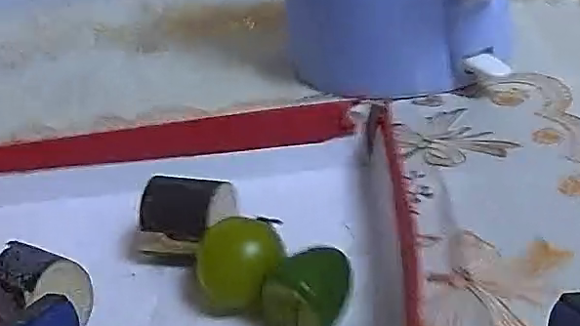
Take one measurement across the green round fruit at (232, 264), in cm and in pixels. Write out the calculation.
Physical size ≈ 4.1 cm
Edges: (207, 309), (259, 219)
Size in the image = √((259 − 207)² + (309 − 219)²) = 104 px
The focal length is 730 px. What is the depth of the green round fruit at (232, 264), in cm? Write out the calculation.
Depth = focal length × physical size / size in the image = 730 × 4.1 / 104 = 28.8 cm
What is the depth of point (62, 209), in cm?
36.4
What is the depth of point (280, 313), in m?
0.259
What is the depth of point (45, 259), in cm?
26.9
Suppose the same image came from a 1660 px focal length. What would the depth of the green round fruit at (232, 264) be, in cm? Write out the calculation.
Depth = focal length × physical size / size in the image = 1660 × 4.1 / 104 = 65.4 cm
